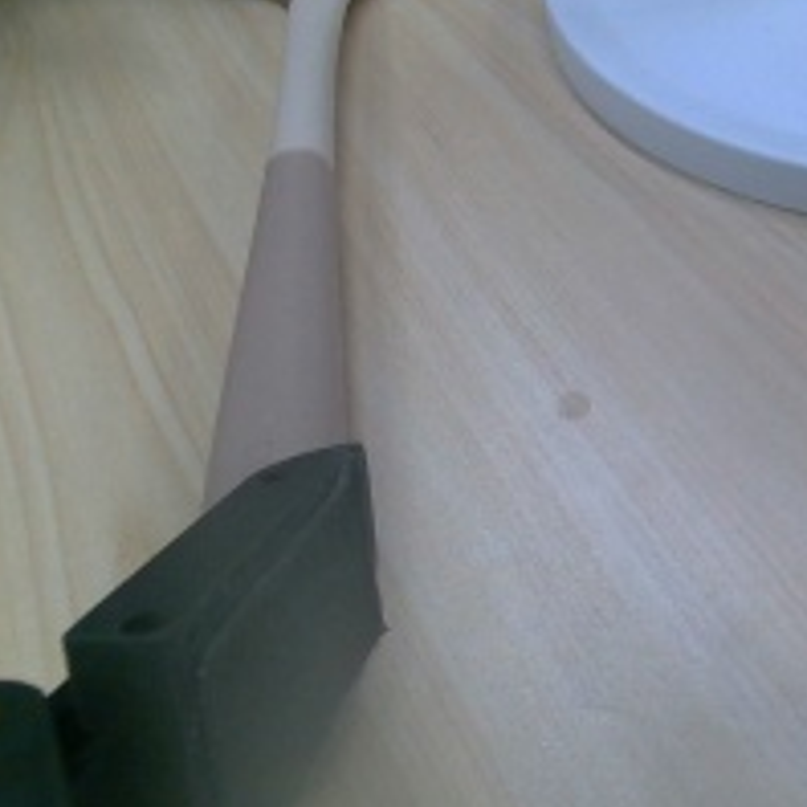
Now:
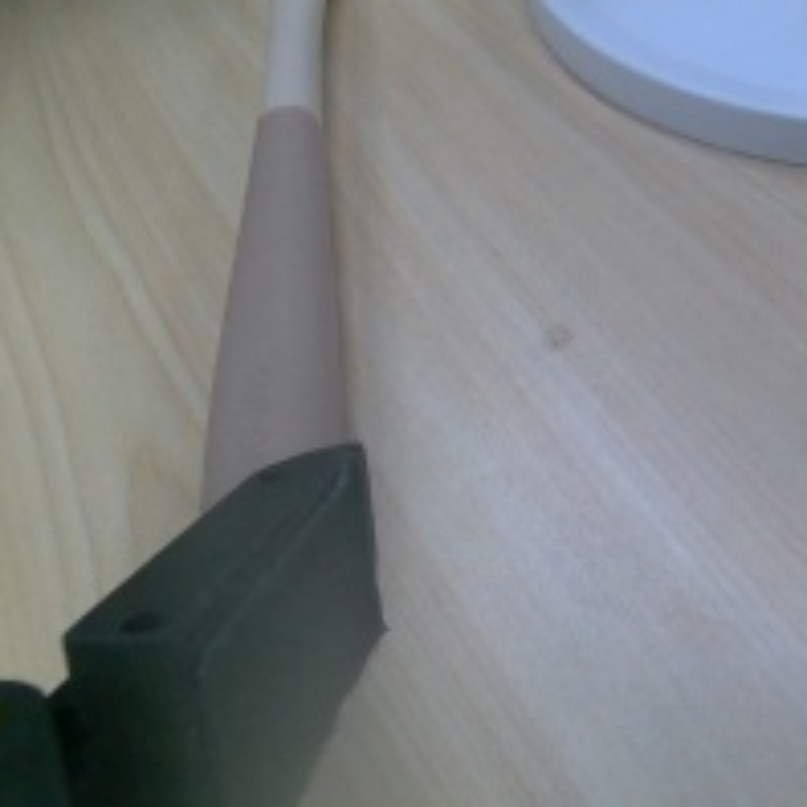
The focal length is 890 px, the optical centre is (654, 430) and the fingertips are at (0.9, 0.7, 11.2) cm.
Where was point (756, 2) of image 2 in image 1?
[790, 42]
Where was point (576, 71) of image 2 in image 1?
[599, 112]
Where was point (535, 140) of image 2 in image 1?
[554, 186]
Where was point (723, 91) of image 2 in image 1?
[755, 141]
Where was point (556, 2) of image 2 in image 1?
[579, 39]
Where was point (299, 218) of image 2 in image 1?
[304, 269]
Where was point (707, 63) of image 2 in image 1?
[737, 109]
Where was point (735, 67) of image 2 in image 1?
[768, 114]
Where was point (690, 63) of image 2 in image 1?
[720, 109]
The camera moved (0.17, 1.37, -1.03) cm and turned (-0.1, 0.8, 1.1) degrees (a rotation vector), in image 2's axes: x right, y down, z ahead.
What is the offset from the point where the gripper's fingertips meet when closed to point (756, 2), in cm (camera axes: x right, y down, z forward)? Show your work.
Same point in image 1: (790, 42)
Lens distortion: small
Corrected for the turn = (790, 42) rotated by (0.1, -0.8, -1.1) degrees = (770, 39)
Shift in y = 39 − 2 = 37 px
Pixels from centre = 39 − 430 = -391 px
Depth = (focal length × move down − pixels from centre × move ahead) / shift = (890 × 1.37 − (-391) × (-1.03)) / 37 = (1219.3 − 402.73) / 37 = 816.57 / 37 = 22.1 cm
Right of the camera = (x − centre x) × depth / focal length = (756 − 654) × 22.1 / 890 = 2.5 cm
Down from the camera = (y − centre y) × depth / focal length = (2 − 430) × 22.1 / 890 = -10.6 cm
From the fingertips = (right, down, depth) − fingertips = (2.5, -10.6, 22.1) − (0.9, 0.7, 11.2) = (1.6, -11.3, 10.9) cm
If I closed now, would that point be between the fingertips? no
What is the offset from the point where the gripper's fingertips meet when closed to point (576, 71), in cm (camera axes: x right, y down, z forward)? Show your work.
Same point in image 1: (599, 112)
Lens distortion: small
Corrected for the turn = (599, 112) rotated by (0.1, -0.8, -1.1) degrees = (580, 111)
Shift in y = 111 − 71 = 40 px
Pixels from centre = 111 − 430 = -319 px
Depth = (focal length × move down − pixels from centre × move ahead) / shift = (890 × 1.37 − (-319) × (-1.03)) / 40 = (1219.3 − 328.57) / 40 = 890.73 / 40 = 22.3 cm
Right of the camera = (x − centre x) × depth / focal length = (576 − 654) × 22.3 / 890 = -2.0 cm
Down from the camera = (y − centre y) × depth / focal length = (71 − 430) × 22.3 / 890 = -9.0 cm
From the fingertips = (right, down, depth) − fingertips = (-2.0, -9.0, 22.3) − (0.9, 0.7, 11.2) = (-2.9, -9.7, 11.1) cm
If I closed now, would that point be between the fingertips? no
